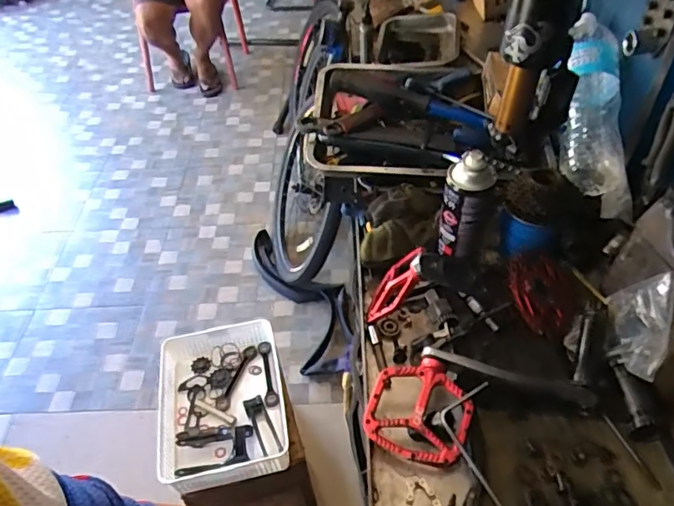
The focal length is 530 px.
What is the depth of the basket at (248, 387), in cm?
112.3
